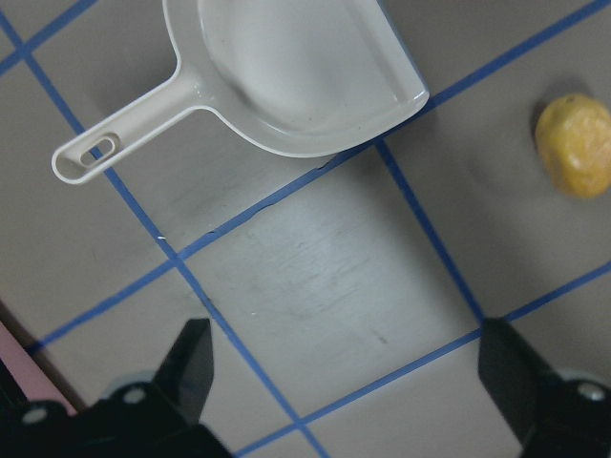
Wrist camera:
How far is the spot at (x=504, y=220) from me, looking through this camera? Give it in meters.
0.434
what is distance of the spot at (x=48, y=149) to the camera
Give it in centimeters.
44.0
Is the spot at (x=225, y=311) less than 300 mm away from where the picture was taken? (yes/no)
no
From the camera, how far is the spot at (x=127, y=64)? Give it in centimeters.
42.6
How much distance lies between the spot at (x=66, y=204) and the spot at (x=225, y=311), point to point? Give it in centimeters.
19.6
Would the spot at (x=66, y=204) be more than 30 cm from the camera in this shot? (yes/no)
yes
